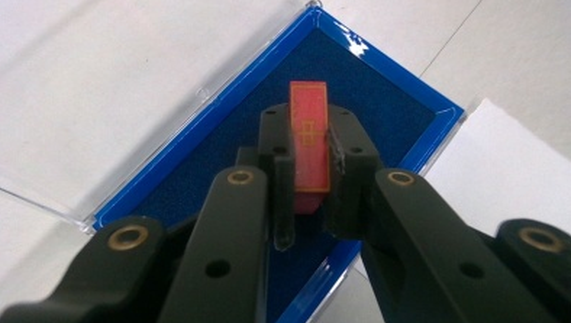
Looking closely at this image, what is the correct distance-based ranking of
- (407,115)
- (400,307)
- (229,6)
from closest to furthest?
(400,307) < (407,115) < (229,6)

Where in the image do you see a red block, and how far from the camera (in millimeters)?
[309, 144], 101 millimeters

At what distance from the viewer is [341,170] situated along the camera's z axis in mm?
87

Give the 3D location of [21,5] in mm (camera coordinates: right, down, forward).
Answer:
(-135, -80, 159)

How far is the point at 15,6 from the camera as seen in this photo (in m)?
0.159

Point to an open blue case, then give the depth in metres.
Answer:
(193, 184), 0.122 metres

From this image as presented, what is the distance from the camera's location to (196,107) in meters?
0.147

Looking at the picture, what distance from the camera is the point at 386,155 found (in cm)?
12.7

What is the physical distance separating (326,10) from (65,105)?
136mm

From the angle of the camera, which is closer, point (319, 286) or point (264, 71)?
point (319, 286)

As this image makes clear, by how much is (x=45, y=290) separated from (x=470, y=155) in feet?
0.616

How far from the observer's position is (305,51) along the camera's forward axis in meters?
0.140

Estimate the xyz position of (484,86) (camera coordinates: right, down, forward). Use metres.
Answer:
(0.097, -0.037, 0.154)

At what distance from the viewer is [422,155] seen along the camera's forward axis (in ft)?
0.415

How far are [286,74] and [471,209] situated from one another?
99mm

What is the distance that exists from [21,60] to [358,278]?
0.187 m

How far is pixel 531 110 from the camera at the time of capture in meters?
0.151

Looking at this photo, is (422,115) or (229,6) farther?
(229,6)

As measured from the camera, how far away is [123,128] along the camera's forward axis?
0.143 metres
